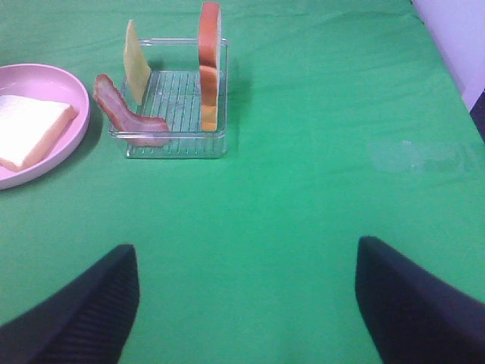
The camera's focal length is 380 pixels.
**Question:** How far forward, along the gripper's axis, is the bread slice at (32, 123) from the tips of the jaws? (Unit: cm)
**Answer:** 35.4 cm.

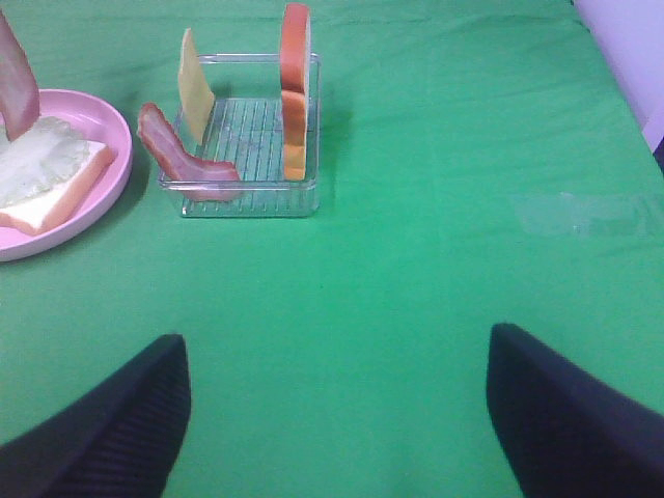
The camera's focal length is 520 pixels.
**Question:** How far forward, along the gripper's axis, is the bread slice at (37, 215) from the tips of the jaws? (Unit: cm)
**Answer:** 31.5 cm.

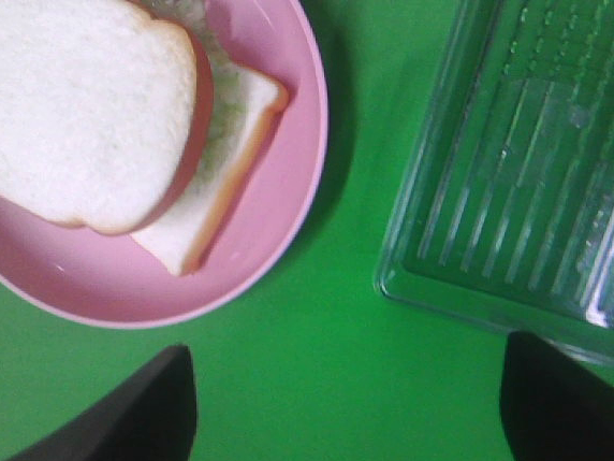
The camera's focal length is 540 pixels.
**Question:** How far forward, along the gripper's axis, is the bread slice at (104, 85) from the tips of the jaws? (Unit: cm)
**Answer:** 13.4 cm.

